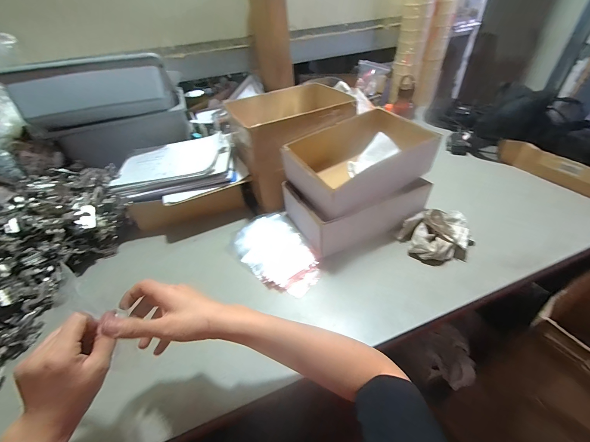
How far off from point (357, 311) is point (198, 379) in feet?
0.98

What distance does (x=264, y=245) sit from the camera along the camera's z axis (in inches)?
24.38

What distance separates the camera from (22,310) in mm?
498

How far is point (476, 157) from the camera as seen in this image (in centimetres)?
86.1

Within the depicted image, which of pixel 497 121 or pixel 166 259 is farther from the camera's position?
pixel 497 121

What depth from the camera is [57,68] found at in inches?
25.43

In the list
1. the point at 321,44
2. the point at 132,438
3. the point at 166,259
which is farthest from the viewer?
the point at 321,44

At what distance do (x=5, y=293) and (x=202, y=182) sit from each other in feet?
1.38

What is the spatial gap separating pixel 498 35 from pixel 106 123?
8.710 feet

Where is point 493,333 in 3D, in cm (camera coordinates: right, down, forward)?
(60.3, 34.1, 77.8)

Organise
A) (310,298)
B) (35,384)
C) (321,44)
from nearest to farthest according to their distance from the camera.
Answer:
(35,384) < (310,298) < (321,44)

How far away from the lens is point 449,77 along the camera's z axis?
1300 millimetres

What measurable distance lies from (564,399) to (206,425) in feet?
2.47

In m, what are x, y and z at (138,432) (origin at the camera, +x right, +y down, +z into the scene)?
(-0.226, 0.305, 0.369)

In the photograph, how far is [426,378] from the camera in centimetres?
84.5

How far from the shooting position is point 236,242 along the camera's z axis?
25.24 inches

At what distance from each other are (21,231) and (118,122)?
15.30 inches

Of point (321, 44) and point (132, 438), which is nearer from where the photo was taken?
point (132, 438)

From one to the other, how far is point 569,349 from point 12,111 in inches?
55.64

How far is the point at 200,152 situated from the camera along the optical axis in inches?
28.75

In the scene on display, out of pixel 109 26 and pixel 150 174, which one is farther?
pixel 109 26

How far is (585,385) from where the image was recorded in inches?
19.77

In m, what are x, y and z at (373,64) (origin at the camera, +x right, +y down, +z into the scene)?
(0.332, -0.666, 1.089)
